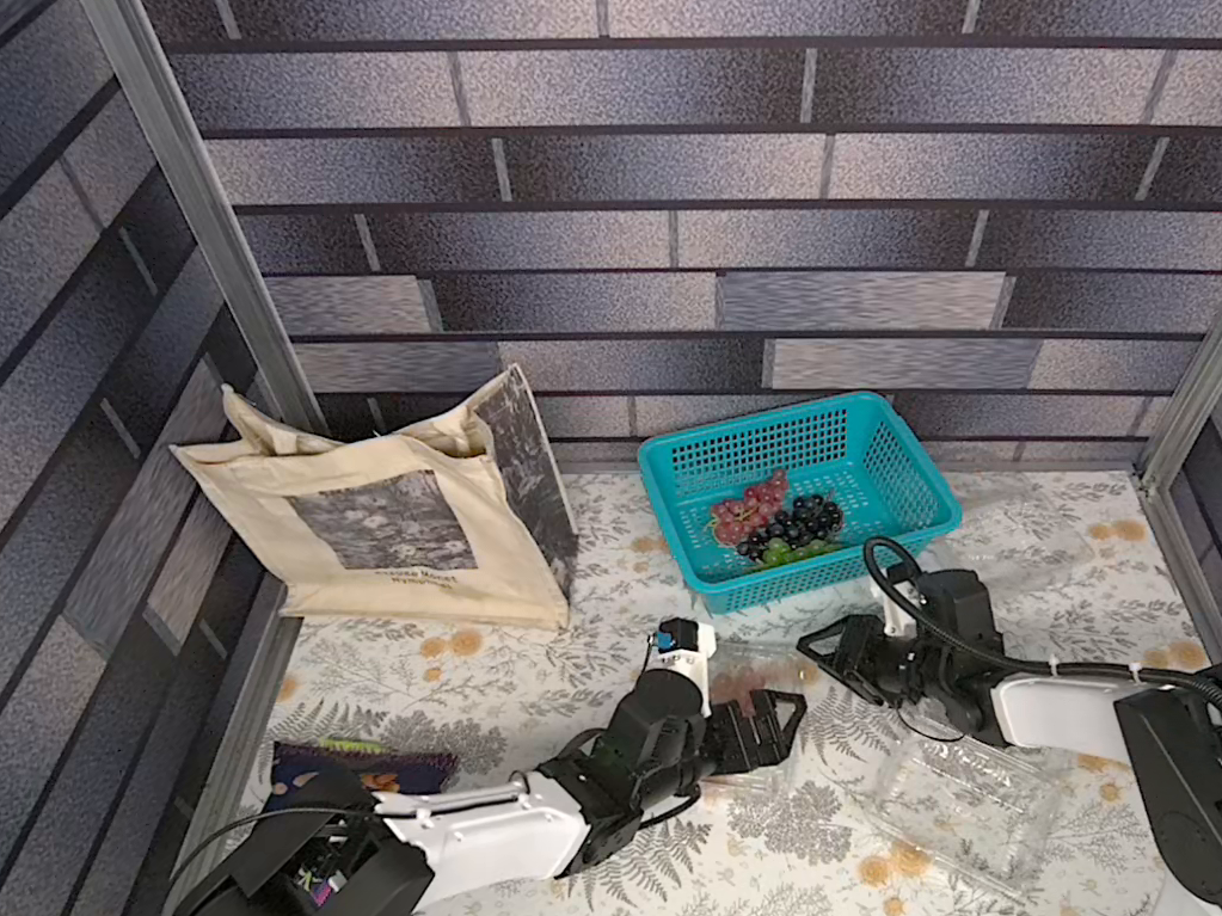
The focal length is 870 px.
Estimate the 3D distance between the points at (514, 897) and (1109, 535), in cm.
87.2
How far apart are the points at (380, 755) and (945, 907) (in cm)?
60.8
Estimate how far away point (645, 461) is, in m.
1.107
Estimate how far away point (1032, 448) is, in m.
1.267
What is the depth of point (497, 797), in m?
0.579
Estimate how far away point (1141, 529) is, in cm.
117.4
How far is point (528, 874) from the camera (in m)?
0.604
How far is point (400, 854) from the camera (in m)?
0.468
